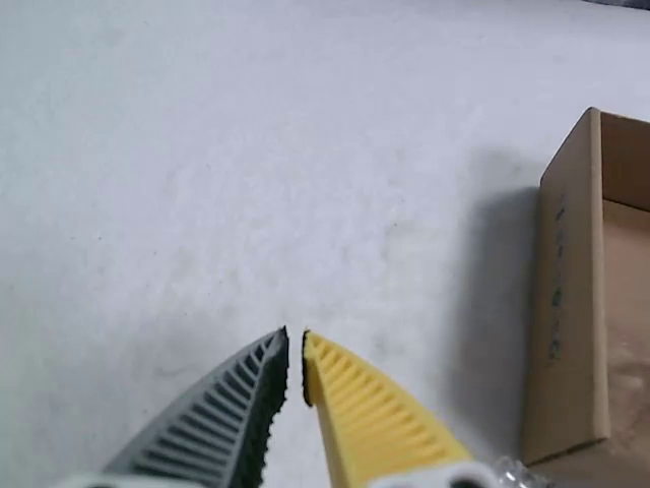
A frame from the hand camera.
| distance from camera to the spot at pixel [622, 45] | 33.7 centimetres |
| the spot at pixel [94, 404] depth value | 18.1 centimetres |
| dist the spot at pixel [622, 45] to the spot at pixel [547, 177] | 16.9 centimetres |
